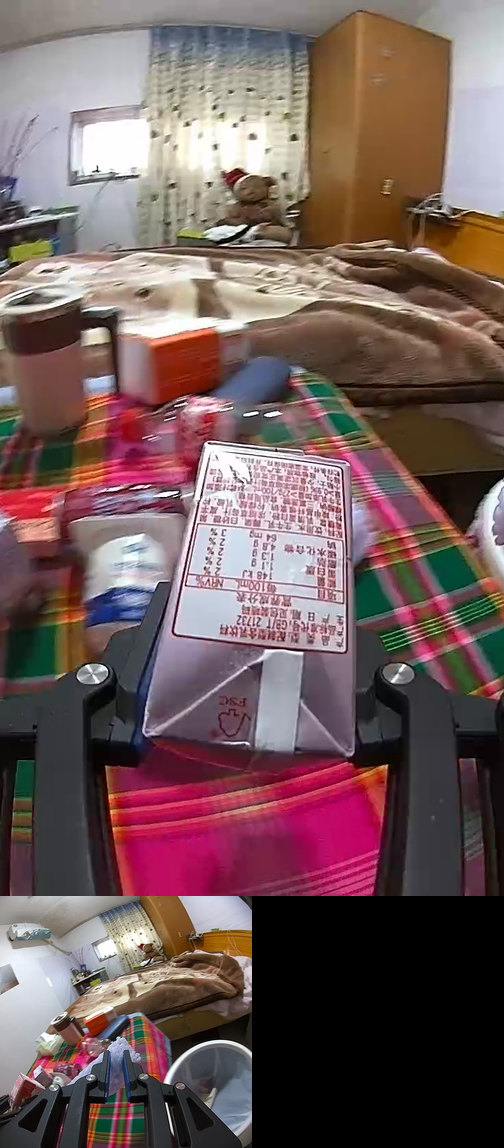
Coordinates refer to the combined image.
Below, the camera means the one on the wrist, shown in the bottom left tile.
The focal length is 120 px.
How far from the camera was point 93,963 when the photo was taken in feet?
8.177

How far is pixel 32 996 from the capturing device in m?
1.309

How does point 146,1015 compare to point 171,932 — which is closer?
point 146,1015

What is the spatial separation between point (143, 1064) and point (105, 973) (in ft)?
8.515

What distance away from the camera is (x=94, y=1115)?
18.9cm

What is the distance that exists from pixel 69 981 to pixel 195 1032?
2485 mm

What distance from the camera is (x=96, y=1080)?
71 millimetres

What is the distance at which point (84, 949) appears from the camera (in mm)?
2299

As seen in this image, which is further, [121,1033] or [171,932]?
[171,932]

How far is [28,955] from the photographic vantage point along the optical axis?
1218 mm

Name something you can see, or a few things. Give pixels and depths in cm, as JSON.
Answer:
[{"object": "bin", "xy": [214, 1049], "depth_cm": 22.7}, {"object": "brown blanket", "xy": [175, 985], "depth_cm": 62.7}, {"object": "plastic bottle", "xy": [97, 1045], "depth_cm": 32.3}]

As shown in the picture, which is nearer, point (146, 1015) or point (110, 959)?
point (146, 1015)

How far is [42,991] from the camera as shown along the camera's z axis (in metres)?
1.519

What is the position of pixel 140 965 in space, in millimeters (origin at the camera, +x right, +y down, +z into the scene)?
(305, -1132, 2204)

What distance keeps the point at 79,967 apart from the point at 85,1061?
2779 millimetres

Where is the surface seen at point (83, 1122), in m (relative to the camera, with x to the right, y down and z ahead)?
(-0.019, 0.048, 0.039)

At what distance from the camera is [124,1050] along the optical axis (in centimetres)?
11.4

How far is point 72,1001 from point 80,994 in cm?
34.1
